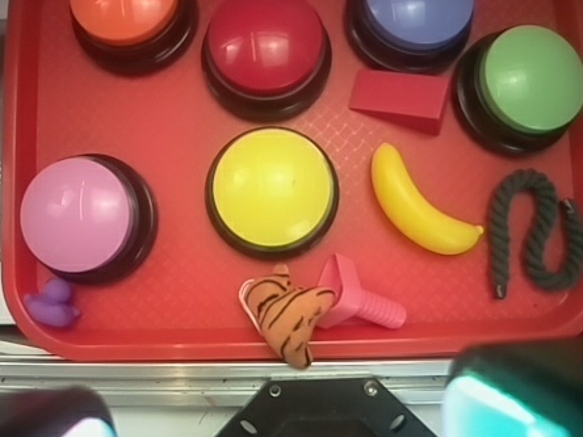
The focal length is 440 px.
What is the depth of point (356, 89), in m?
0.288
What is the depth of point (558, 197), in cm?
28.8
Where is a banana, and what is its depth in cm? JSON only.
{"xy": [419, 201], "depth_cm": 26.9}
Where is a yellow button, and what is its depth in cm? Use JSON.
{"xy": [275, 189], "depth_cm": 25.5}
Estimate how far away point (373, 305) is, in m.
0.271
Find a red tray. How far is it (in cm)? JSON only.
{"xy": [20, 201], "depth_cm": 27.8}
